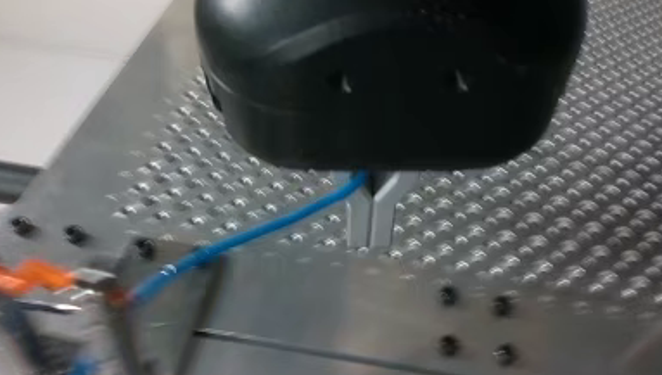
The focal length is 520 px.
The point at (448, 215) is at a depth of 34.1 cm.
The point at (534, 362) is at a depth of 27.3 cm.
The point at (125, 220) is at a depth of 30.8 cm.
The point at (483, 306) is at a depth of 29.4 cm.
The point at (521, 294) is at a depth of 30.3 cm.
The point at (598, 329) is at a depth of 29.2 cm.
